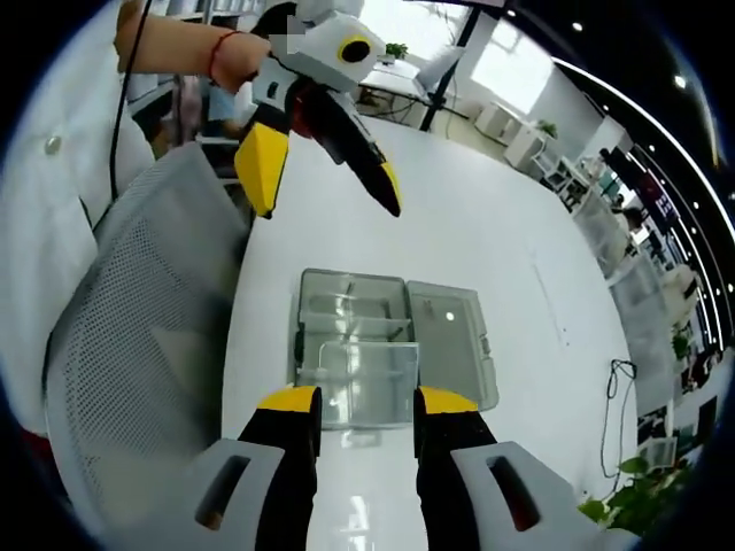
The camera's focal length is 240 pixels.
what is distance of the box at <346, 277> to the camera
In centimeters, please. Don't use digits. Twenty-six centimetres
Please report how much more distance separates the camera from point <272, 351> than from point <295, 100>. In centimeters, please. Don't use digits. Eight centimetres
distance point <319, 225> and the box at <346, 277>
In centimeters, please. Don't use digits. Twelve centimetres
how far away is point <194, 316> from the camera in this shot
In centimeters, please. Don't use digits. Twenty-two centimetres
